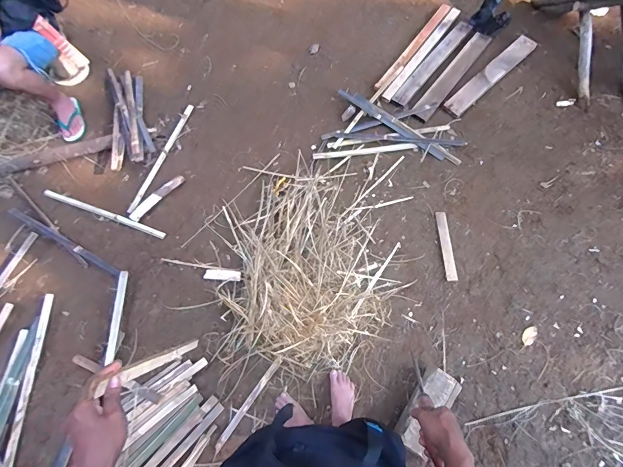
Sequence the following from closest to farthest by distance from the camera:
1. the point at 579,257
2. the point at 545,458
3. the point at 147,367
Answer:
the point at 147,367, the point at 545,458, the point at 579,257

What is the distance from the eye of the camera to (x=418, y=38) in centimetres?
196.6

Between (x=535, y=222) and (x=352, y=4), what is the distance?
5.398ft

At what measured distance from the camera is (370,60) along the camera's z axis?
1939mm

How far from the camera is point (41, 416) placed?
4.414ft

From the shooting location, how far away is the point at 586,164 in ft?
5.519

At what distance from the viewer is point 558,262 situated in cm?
147.3

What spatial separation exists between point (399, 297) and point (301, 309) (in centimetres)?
41.2

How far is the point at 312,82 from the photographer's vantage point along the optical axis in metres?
1.928

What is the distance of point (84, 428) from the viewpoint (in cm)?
48.7

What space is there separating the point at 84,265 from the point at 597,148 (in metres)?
2.504

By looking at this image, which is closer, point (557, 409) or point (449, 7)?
point (557, 409)

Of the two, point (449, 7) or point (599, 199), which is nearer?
point (599, 199)

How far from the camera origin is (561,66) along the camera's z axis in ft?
6.367

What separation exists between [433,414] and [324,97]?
1659 mm

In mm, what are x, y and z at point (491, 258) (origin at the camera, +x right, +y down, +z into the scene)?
(799, 110, 1508)

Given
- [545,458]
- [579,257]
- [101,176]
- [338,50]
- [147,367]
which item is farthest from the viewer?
[338,50]

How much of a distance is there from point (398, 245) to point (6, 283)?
167.0cm

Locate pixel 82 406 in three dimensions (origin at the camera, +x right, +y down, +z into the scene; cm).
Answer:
(-30.9, 23.4, 49.6)

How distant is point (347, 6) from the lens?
210.5cm

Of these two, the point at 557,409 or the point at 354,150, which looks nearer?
the point at 557,409

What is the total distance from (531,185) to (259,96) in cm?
146.2

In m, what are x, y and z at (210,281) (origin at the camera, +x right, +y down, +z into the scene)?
(-0.420, 0.202, 1.509)
